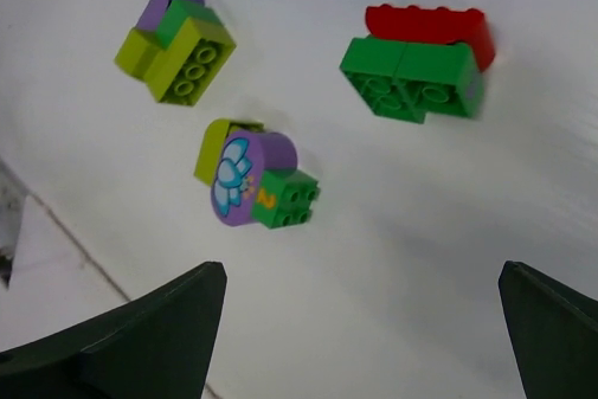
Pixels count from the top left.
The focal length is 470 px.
Question: Which way in the image would the lime-green brick at (141, 46) need to slide to cover the green brick at (285, 194), right or left?
Answer: Right.

Question: Turning the picture a quarter turn counterclockwise, is the green brick at (285, 194) then above or below the lime-green brick at (141, 46)?
Answer: Above.

